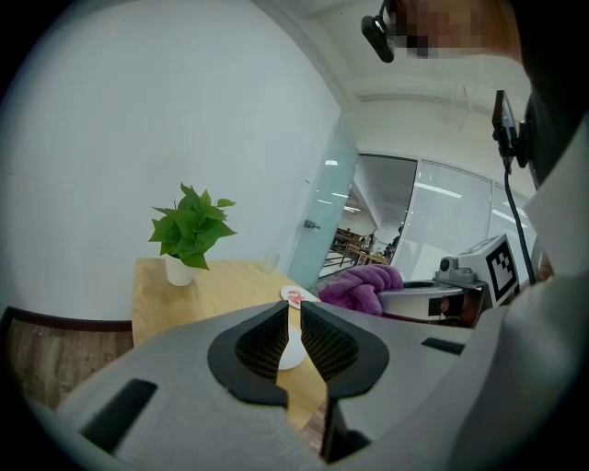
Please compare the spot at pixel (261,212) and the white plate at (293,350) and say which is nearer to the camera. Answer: The white plate at (293,350).
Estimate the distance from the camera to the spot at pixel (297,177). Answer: 1.213 m.
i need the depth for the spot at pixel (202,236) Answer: 0.267 m.
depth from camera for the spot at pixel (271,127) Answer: 0.860 m.
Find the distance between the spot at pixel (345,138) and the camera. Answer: 1.565 m.
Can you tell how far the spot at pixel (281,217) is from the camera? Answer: 1.214 m.
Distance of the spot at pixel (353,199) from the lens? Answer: 3.760 m.
